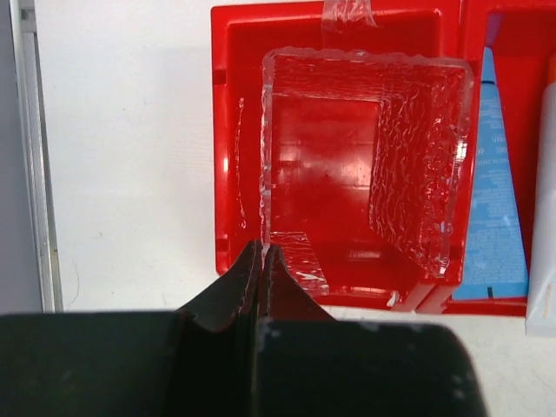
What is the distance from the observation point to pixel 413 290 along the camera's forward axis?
19.1 centimetres

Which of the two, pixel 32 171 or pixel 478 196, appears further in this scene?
pixel 32 171

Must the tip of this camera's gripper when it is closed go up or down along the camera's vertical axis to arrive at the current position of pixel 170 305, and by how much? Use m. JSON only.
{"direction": "down", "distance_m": 0.061}

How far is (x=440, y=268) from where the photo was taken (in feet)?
0.573

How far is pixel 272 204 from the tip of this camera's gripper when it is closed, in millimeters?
103

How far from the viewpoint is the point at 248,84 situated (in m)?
0.189

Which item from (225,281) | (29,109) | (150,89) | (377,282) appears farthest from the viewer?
(29,109)

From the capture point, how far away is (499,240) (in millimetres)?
199

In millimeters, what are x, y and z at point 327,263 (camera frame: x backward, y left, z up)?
(-239, -36, -36)

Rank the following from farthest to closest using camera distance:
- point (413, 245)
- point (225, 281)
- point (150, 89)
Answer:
point (150, 89) > point (413, 245) > point (225, 281)

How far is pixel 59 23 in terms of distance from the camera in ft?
0.855

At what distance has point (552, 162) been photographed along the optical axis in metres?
0.197

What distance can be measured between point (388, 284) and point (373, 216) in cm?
5.0

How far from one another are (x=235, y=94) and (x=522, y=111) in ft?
0.614

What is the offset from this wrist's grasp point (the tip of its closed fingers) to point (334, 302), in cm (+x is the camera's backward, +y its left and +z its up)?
(-7.3, -4.3, -4.2)

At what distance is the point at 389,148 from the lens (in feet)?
0.713

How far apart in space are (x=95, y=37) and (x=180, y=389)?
0.978 feet

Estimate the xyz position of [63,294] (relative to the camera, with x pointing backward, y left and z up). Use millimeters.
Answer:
(-301, 189, -73)

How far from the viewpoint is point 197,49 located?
25.0cm

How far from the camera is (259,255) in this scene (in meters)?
0.125

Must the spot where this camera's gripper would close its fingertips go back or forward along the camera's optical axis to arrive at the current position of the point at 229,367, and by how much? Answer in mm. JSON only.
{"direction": "back", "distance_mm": 97}

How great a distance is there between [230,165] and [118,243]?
0.500 ft

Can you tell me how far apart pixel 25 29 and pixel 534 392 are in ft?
1.603

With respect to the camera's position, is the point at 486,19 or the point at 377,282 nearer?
the point at 486,19

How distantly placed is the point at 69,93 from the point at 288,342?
308mm

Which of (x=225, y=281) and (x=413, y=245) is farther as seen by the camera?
(x=413, y=245)

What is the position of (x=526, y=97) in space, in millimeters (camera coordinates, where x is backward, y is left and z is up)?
(-220, -163, 75)
